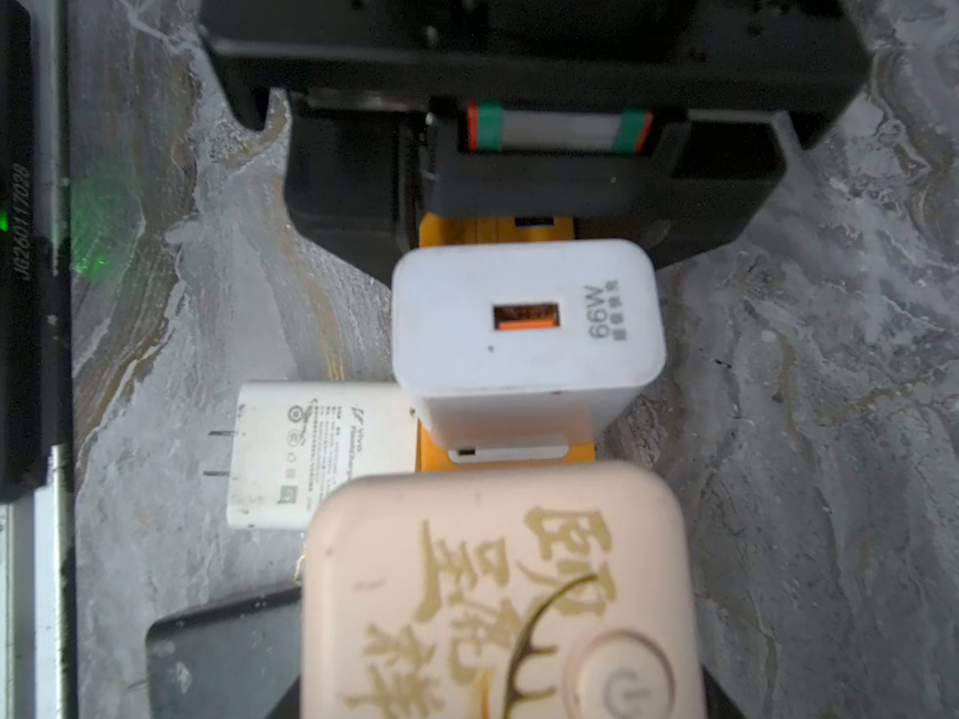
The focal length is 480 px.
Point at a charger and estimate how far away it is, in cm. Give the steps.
Pixel: (527, 328)
Edge pixels: (393, 356), (663, 345)
Size in pixels = √((663 − 393)² + (356 − 345)²) = 270 px
True size ≈ 4.3 cm
Distance = focal length × true size / size in pixels = 480 × 4.3 / 270 = 7.6 cm
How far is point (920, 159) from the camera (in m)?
0.186
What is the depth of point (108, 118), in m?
0.200
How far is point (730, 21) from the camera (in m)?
0.078
